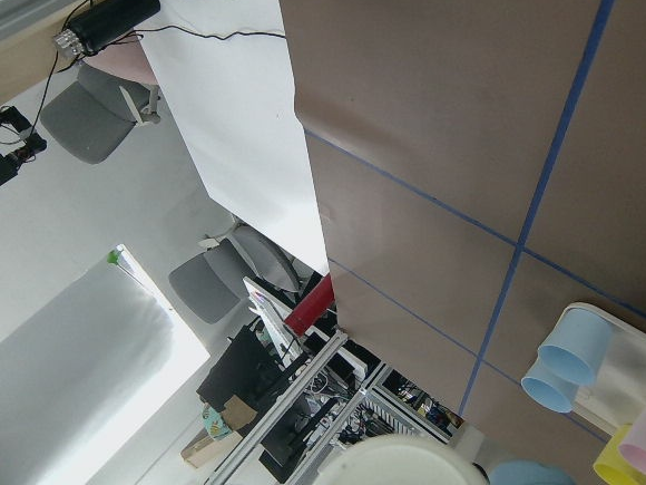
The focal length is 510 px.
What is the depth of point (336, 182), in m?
0.92
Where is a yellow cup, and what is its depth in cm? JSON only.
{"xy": [613, 467], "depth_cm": 77.3}
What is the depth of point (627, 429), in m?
0.81
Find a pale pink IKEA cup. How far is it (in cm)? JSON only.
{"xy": [642, 448], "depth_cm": 69.3}
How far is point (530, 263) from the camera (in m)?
0.71
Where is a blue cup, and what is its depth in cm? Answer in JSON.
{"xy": [573, 351], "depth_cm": 63.9}
